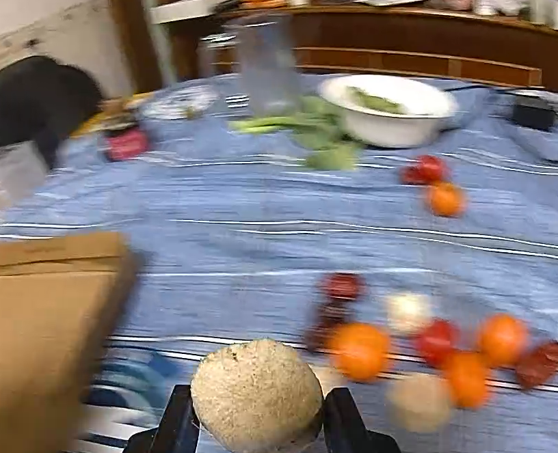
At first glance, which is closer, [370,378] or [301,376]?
[301,376]

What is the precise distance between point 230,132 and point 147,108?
0.715 feet

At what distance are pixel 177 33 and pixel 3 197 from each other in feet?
2.704

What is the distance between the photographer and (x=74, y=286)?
0.343m

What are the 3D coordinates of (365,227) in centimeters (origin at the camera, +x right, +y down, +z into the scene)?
(7.5, 0.0, 35.9)

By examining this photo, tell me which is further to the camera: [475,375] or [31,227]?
[31,227]

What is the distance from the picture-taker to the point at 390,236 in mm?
341

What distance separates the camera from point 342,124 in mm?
487

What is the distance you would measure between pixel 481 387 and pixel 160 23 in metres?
1.353

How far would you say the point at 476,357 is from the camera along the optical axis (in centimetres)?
21.2

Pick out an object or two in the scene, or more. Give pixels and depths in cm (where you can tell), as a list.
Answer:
- white bowl [388,107]
- round tan chunk [256,408]: 9.9 cm
- cardboard box [25,336]: 29.9 cm
- lone tomato [429,169]: 39.1 cm
- clear jug [264,63]

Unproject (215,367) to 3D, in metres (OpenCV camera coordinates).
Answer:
(-0.017, 0.038, 0.108)

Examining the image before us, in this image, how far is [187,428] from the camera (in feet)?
0.314

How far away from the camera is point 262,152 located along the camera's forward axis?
495mm

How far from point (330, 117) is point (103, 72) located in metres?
1.427

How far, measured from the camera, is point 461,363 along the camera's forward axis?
21.1 centimetres

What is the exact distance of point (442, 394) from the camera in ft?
0.667

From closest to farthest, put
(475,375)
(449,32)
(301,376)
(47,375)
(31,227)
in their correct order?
(301,376)
(475,375)
(47,375)
(31,227)
(449,32)
